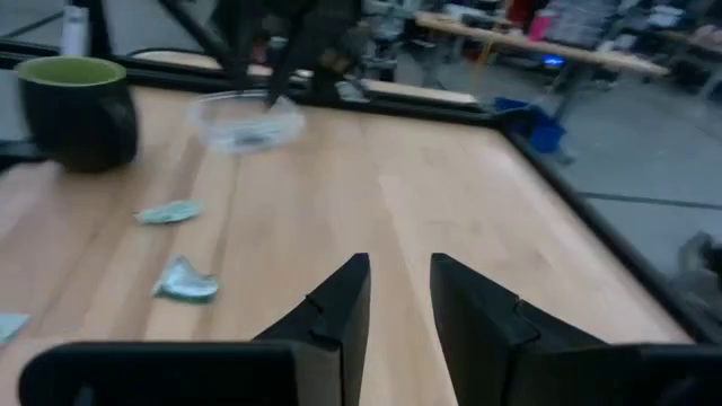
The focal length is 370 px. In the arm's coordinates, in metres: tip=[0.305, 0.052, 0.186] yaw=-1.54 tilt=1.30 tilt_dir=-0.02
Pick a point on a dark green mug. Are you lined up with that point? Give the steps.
Dark green mug: at (78, 107)
Going straight down, the gripper lands: below the image
Gap right in the image ~ -0.275 m
Gap up in the image ~ 0.271 m
Image right, in the arm's axes = (cos(yaw), sin(yaw)) = (cos(-1.54), sin(-1.54)) = (0.031, -1.000)
Image up, in the arm's axes = (-sin(yaw), cos(yaw)) = (1.000, 0.031)
Move = gap right * image right + gap up * image up = -0.275 * (0.031, -1.000) + 0.271 * (1.000, 0.031) = (0.262, 0.283) m
Target = tip + move = (0.305, 0.052) + (0.262, 0.283) = (0.567, 0.335) m
Length of the move = sqrt(0.262**2 + 0.283**2) = 0.386 m
Lined up (within 0.02 m)? 0.386 >= 0.02, so no
